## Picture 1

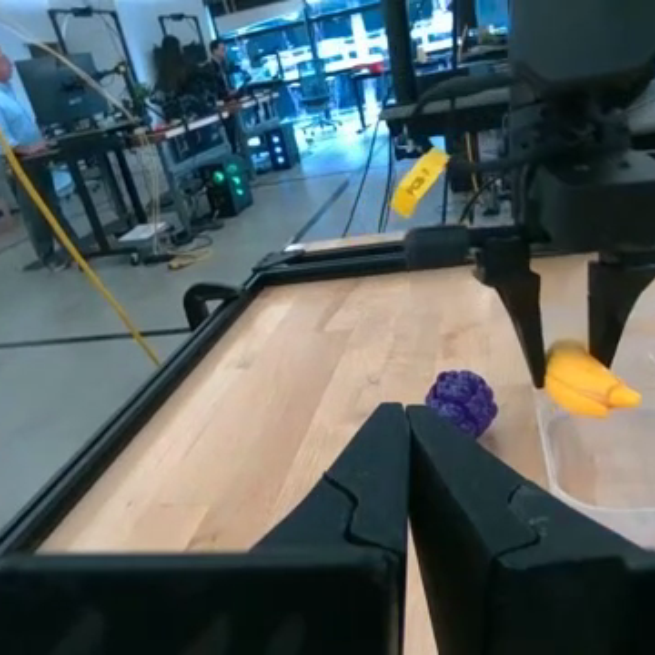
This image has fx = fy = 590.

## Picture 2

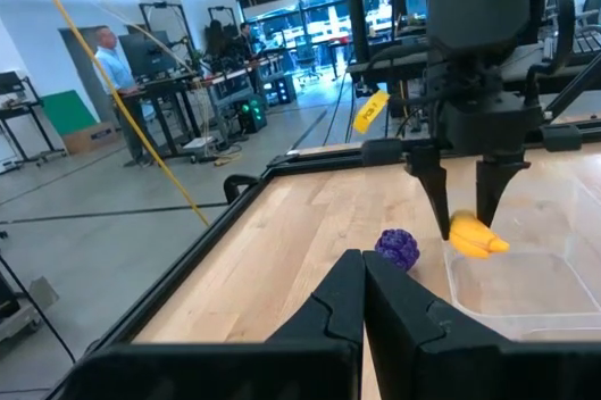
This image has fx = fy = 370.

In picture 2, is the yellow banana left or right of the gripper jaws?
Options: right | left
right
